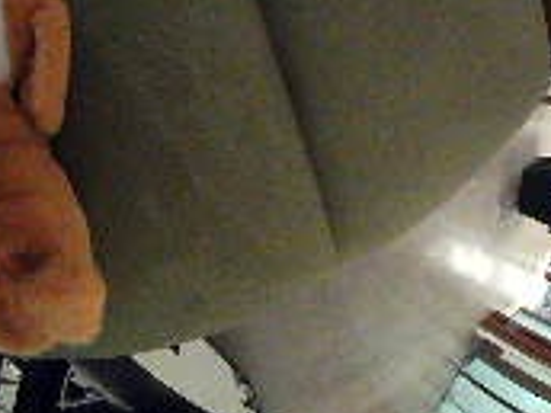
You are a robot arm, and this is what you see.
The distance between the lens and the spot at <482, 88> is 17.0 centimetres.
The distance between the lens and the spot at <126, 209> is 12.8 centimetres.
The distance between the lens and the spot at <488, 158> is 21.6 centimetres.
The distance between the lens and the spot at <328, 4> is 10.6 centimetres.
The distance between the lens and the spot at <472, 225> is 100.4 centimetres.
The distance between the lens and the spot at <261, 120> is 12.7 centimetres.
